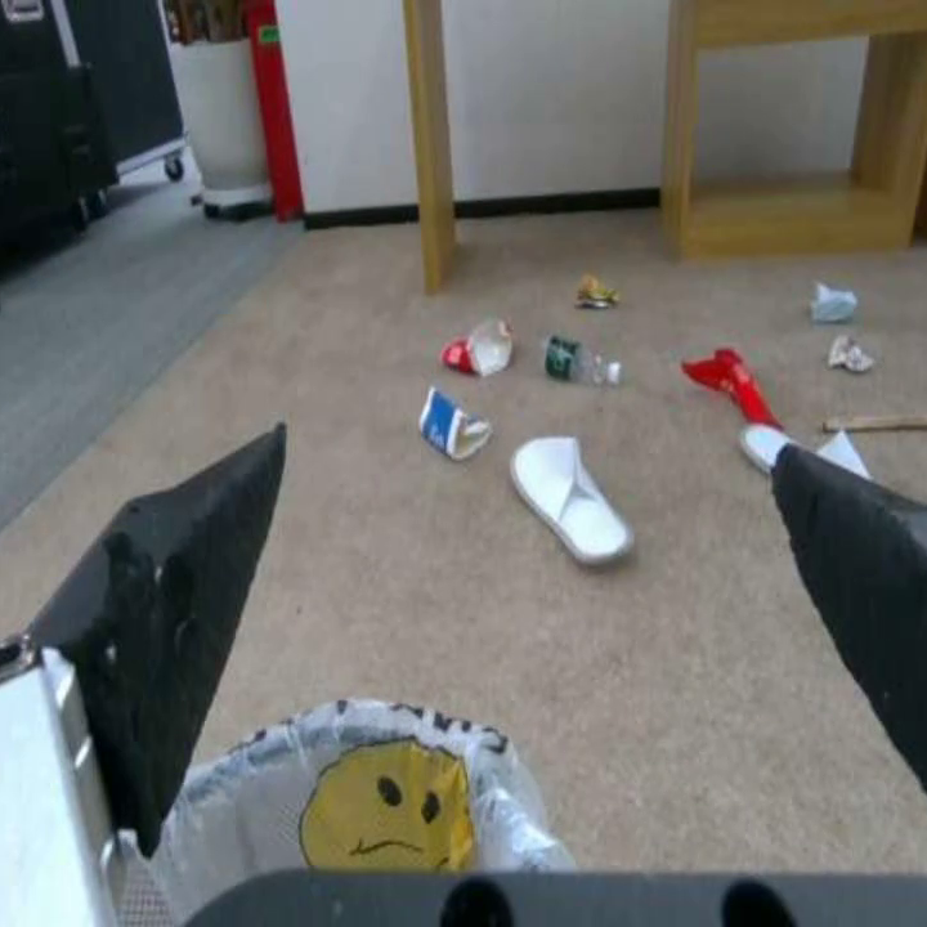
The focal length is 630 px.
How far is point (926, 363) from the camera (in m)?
1.128
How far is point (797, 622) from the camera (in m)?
0.712
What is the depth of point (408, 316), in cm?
152.2
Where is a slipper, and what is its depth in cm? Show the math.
Position in the image: (554, 480)
Endpoints: (542, 519), (597, 485)
Apparent size = sqrt((597 - 542)^2 + (519 - 485)^2) = 65 px
Physical size: about 9.0 cm
Depth = focal length * physical size / apparent size = 630 * 9.0 / 65 = 87.2 cm
